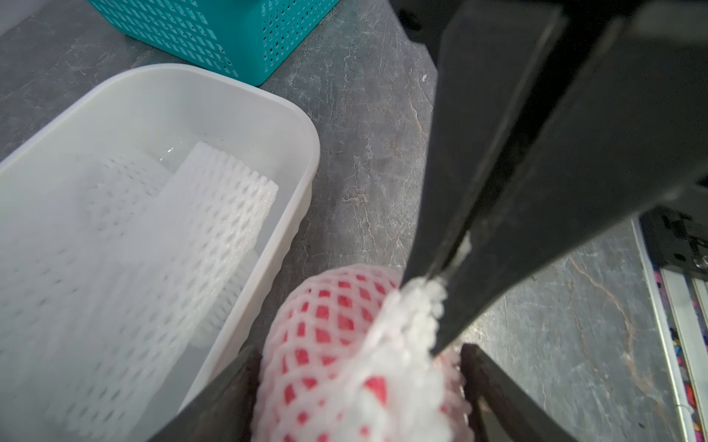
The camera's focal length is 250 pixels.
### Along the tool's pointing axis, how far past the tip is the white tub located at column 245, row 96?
About 14.5 cm.

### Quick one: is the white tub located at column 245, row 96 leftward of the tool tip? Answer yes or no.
yes

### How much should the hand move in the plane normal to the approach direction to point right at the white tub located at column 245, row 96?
Left 8.5 cm, up 8.0 cm.

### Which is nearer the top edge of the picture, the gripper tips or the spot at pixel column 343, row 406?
The gripper tips.

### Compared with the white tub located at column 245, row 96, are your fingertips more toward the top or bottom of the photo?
Bottom.

